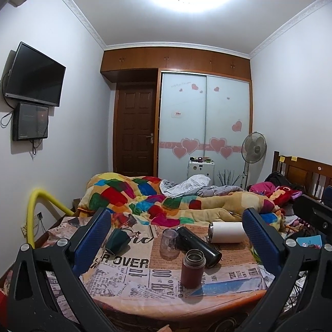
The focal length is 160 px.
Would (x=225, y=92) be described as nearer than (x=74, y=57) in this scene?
No

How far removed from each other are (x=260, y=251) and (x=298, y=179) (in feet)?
5.377

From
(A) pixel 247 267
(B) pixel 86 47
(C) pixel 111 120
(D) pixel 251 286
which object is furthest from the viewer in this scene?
(C) pixel 111 120

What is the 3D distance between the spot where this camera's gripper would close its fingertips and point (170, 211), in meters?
0.901

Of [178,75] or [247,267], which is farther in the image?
[178,75]

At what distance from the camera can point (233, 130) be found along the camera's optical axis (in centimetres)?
232.7

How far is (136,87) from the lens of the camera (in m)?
2.866

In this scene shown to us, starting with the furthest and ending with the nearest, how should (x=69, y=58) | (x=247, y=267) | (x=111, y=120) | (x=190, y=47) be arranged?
1. (x=111, y=120)
2. (x=190, y=47)
3. (x=69, y=58)
4. (x=247, y=267)

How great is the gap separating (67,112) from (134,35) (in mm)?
1590

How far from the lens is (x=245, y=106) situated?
2.250 meters

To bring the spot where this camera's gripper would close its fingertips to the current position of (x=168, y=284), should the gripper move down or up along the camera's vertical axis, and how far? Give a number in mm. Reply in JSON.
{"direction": "down", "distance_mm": 312}

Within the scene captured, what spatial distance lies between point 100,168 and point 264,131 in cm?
279.8

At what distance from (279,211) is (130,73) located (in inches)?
111.48

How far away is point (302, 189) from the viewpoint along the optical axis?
99.0 centimetres

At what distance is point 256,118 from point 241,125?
27.8 cm

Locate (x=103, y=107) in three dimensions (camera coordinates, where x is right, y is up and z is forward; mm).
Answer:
(-1182, 1080, 2637)

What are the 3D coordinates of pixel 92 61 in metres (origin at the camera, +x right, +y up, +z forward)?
(-1.166, 1.579, 1.818)

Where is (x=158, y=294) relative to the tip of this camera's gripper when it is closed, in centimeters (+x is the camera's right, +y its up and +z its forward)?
(-3.7, -32.2, 19.6)

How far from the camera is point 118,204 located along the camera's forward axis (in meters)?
0.913

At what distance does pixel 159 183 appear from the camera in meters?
1.361

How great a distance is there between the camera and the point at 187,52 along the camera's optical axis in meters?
2.098

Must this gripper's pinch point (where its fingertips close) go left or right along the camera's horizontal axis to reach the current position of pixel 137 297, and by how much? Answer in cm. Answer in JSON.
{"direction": "left", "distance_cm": 9.5}

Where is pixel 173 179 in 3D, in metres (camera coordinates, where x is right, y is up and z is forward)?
(0.111, -0.213, 2.498)

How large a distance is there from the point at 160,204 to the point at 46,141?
1278mm

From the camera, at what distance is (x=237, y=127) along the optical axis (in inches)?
91.13

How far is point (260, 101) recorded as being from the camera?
1963 millimetres
